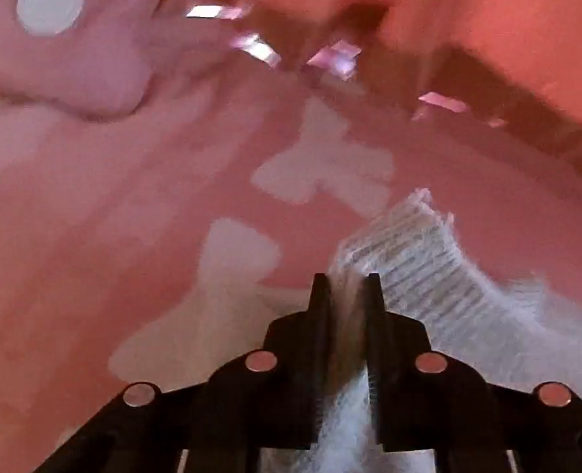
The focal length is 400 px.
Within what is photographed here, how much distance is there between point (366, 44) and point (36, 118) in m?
0.263

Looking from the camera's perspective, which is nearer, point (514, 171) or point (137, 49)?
point (137, 49)

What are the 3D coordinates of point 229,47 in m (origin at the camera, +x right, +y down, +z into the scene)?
(-0.056, -0.156, 0.310)

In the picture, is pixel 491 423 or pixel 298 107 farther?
pixel 298 107

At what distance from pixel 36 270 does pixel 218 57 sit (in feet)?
0.711

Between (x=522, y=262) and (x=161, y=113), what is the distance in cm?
28.9

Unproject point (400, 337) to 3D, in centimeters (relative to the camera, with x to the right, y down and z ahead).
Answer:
(2.6, 2.5, 9.4)

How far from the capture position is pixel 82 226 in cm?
20.7

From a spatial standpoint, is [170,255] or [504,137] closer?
[170,255]

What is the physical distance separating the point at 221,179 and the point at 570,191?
333 millimetres

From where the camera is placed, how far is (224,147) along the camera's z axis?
265 millimetres

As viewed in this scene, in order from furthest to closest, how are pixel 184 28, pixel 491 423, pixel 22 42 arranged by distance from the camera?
pixel 184 28, pixel 22 42, pixel 491 423

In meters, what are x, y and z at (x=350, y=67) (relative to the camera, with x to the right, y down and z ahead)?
(0.050, -0.146, 0.323)

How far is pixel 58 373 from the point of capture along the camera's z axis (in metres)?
0.161

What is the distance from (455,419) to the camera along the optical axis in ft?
0.212

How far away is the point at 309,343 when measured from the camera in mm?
92

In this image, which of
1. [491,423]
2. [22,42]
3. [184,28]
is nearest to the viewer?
[491,423]

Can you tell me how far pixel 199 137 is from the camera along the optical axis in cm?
26.4

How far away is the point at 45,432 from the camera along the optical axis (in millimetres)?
144

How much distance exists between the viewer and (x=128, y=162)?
9.38 inches

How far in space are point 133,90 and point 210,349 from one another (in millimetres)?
180

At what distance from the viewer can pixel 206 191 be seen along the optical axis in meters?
0.243

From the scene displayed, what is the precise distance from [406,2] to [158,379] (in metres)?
0.287
